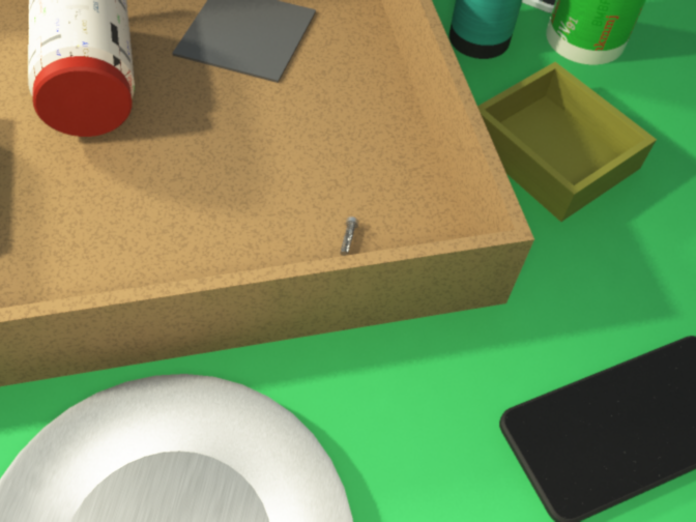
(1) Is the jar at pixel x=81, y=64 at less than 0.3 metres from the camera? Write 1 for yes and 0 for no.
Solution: 0
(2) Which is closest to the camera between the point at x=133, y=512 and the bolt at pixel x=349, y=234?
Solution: the point at x=133, y=512
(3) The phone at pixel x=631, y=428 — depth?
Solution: 0.476 metres
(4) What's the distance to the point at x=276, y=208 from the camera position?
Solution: 0.561 metres
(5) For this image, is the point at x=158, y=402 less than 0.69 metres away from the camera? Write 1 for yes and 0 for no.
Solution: 1
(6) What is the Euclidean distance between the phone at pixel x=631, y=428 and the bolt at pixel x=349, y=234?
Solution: 0.218 metres
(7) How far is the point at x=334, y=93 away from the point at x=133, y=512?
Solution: 0.357 metres
